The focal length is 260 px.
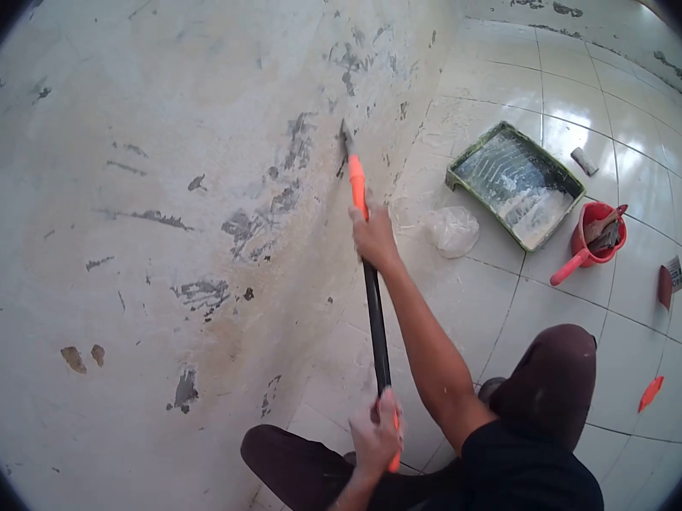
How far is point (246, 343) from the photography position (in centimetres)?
50.1

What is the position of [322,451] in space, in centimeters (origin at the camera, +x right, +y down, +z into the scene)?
(-3.5, 36.8, 38.9)

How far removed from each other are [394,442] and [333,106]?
0.60 metres

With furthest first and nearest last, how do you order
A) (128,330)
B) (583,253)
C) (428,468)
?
(428,468)
(583,253)
(128,330)

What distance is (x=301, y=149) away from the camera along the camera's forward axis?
464 mm

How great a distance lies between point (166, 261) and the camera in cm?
32.0

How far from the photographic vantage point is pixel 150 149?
0.25 metres

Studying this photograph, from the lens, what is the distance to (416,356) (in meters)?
0.37

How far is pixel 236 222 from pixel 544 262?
71.6 centimetres

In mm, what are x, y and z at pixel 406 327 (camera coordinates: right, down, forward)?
(98, 109, 380)

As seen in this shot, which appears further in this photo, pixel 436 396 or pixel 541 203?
pixel 541 203

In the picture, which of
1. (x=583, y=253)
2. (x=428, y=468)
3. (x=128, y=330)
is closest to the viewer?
(x=128, y=330)

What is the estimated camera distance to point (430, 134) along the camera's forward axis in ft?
2.64

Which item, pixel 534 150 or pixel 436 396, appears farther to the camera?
pixel 534 150

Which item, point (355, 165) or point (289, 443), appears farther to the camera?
point (355, 165)

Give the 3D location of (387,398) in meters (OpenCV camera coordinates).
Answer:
(0.064, 0.198, 0.321)

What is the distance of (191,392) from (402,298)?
1.441 feet

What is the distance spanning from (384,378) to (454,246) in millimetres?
386

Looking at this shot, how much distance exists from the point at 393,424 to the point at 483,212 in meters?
0.59

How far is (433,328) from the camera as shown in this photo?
0.36m

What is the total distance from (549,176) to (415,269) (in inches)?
19.71

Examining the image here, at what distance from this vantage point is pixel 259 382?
0.57 meters

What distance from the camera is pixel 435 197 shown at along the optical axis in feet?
2.43
